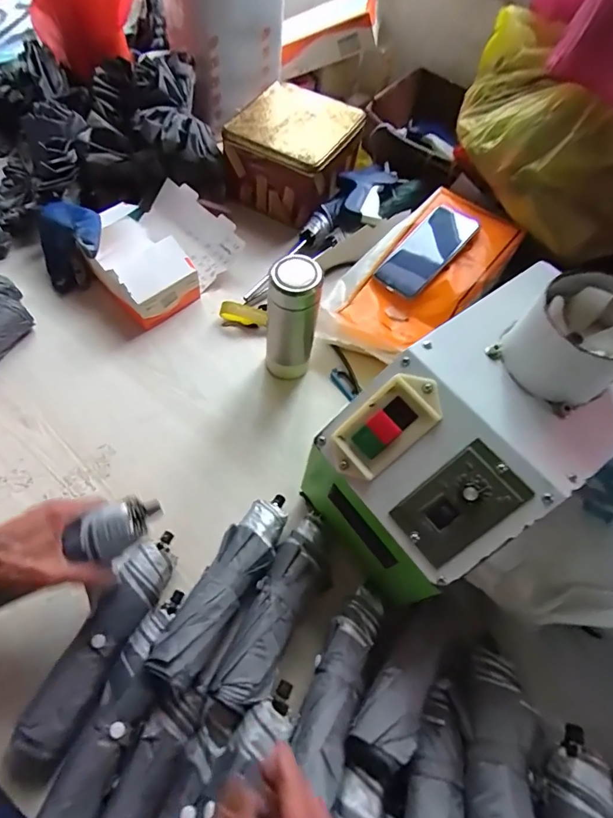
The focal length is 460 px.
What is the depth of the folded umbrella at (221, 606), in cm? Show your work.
Edges: (282, 496), (161, 689)
True size parallel to the image plane: about 24.5 cm
Apparent size = sqrt((282 - 161)^2 + (689 - 496)^2) = 228 px
Depth = focal length * true size / apparent size = 460 * 24.5 / 228 = 49.4 cm
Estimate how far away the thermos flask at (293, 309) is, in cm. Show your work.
Edges: (299, 254), (286, 379)
True size parallel to the image plane: about 16.4 cm
Apparent size = sqrt((299 - 286)^2 + (379 - 254)^2) = 126 px
Depth = focal length * true size / apparent size = 460 * 16.4 / 126 = 59.9 cm
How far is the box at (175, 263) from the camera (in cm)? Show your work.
Edges: (226, 217), (129, 314)
True size parallel to the image plane: about 22.9 cm
Apparent size = sqrt((226 - 129)^2 + (314 - 217)^2) = 137 px
Depth = focal length * true size / apparent size = 460 * 22.9 / 137 = 76.9 cm
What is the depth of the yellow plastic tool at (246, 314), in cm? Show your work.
Edges: (219, 310), (267, 321)
True size parallel to the image plane: about 7.6 cm
Apparent size = sqrt((267 - 219)^2 + (321 - 310)^2) = 49 px
Depth = focal length * true size / apparent size = 460 * 7.6 / 49 = 71.3 cm
